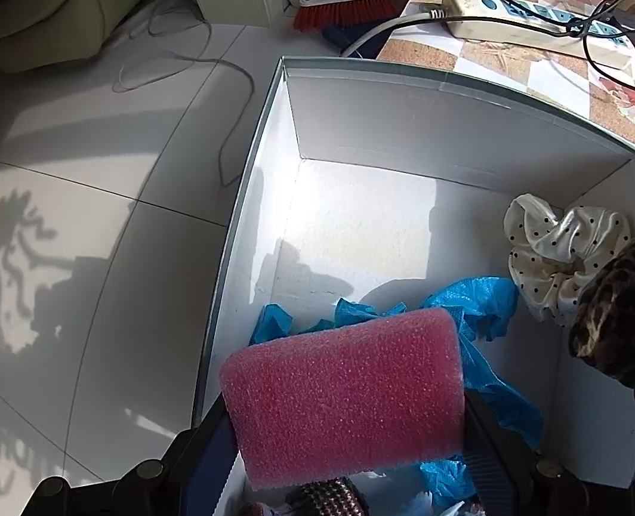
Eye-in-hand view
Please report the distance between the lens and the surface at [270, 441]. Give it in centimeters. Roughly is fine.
around 9 cm
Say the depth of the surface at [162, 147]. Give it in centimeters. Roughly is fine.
around 92 cm
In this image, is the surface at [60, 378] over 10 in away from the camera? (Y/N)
Y
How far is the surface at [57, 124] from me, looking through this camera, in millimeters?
around 1019 mm
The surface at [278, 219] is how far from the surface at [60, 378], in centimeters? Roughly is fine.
around 97 cm
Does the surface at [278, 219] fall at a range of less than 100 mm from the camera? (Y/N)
N
